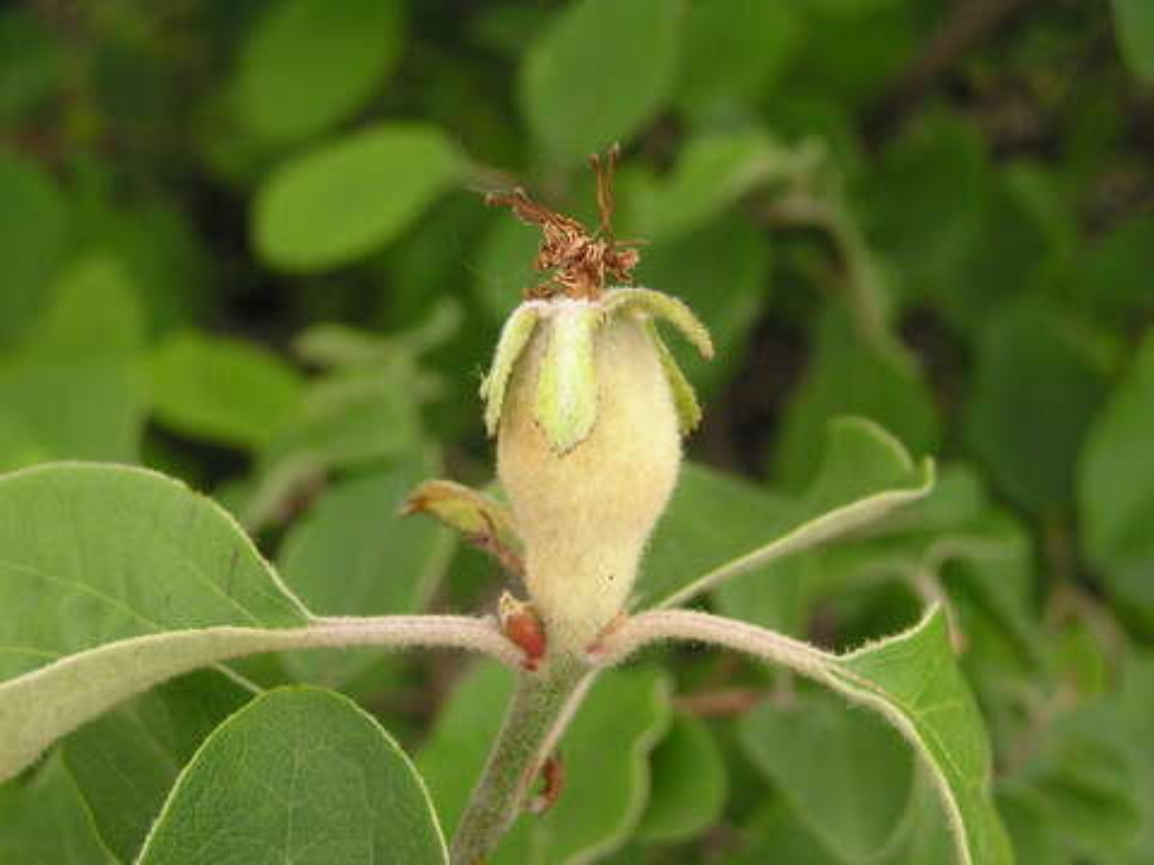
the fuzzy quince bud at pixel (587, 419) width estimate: 1.3 centimetres.
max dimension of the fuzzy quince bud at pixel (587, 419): 3.1 centimetres.
